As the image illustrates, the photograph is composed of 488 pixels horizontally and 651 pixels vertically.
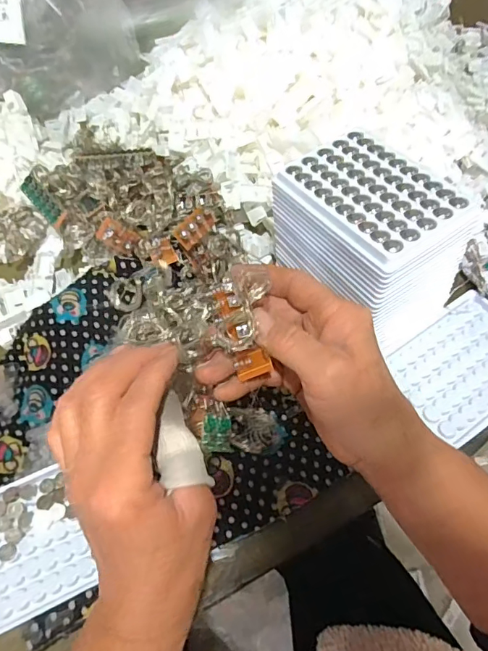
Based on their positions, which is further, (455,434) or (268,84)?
(268,84)

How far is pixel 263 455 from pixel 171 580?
15.0cm

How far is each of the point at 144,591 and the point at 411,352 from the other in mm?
282

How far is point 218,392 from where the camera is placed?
288mm

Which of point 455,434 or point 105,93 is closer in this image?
point 455,434

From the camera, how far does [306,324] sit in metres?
0.284

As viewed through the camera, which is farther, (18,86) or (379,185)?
(18,86)

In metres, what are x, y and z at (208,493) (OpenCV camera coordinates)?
(-0.018, 0.087, 0.244)

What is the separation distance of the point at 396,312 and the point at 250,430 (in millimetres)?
150

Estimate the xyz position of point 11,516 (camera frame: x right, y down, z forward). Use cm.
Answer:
(-17.0, 14.0, 34.3)

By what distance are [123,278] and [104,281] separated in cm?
1.8

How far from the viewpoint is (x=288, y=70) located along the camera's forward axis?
486 mm

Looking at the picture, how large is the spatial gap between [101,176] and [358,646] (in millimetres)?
496

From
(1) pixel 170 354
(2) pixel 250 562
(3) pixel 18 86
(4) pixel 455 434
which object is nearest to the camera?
(1) pixel 170 354

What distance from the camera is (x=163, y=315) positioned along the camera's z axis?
0.401m

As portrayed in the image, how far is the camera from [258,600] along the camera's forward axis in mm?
777

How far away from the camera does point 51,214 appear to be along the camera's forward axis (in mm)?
472

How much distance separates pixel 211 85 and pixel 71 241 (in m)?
0.221

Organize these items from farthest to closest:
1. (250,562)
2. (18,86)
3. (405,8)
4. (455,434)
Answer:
(18,86), (405,8), (455,434), (250,562)

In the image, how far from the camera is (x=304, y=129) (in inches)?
18.16

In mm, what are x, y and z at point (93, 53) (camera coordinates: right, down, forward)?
(-206, -371, 640)

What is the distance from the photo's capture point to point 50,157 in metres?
0.550

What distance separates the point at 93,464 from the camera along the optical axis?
0.743 feet
